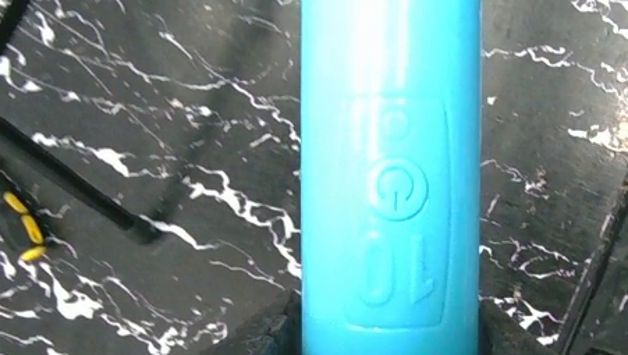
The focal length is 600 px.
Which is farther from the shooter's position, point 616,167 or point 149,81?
point 149,81

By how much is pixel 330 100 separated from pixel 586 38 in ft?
1.015

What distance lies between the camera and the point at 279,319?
117 millimetres

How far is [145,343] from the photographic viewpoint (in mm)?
487

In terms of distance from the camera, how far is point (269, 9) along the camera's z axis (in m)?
0.416

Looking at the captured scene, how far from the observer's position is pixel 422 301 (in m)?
0.099

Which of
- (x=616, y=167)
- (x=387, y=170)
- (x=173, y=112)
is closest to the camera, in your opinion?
(x=387, y=170)

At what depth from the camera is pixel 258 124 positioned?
431 mm

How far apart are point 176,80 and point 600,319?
0.337 metres

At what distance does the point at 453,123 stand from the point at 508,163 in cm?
29.7

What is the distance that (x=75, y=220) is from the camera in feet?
1.602

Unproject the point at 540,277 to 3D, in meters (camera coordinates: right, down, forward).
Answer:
(0.152, 0.067, 0.385)

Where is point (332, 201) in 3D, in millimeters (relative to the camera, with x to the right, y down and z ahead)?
(3, 4, 104)

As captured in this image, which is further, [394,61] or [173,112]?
[173,112]

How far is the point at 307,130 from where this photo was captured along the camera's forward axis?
11.0 cm

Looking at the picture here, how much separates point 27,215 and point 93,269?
63 mm

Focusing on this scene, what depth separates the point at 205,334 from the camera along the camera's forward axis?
18.50 inches

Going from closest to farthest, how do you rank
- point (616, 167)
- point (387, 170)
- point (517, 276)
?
point (387, 170), point (616, 167), point (517, 276)

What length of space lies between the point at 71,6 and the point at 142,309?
227mm

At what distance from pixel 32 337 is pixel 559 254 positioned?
424mm

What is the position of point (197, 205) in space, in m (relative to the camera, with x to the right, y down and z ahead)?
(-0.084, 0.021, 0.455)

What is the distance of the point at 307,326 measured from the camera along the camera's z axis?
10.9 cm

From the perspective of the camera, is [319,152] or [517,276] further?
[517,276]
